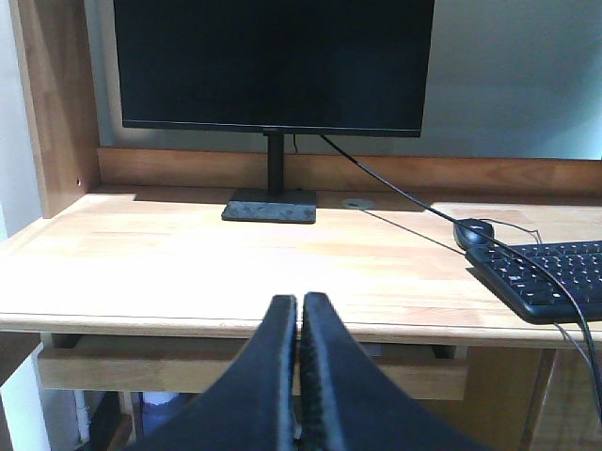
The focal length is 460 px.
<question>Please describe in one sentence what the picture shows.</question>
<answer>The picture shows a light wooden desk holding a black monitor on a stand, with a black keyboard and a mouse at the right, and a dark, blurred shape in the foreground.</answer>
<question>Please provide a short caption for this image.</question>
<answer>Wooden desk with computer equipment</answer>
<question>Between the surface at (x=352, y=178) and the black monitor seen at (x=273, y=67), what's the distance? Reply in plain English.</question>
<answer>distance from the surface at (x=352, y=178) to the black monitor seen at (x=273, y=67) is roughly 0.312 m</answer>
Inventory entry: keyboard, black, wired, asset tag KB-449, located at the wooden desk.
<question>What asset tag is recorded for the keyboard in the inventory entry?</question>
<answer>The asset tag recorded for the keyboard is KB-449.</answer>
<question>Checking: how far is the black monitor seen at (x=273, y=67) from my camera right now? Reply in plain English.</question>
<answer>The black monitor seen at (x=273, y=67) has a depth from the camera of 0.806 m.</answer>
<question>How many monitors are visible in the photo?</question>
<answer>There is one monitor visible.</answer>
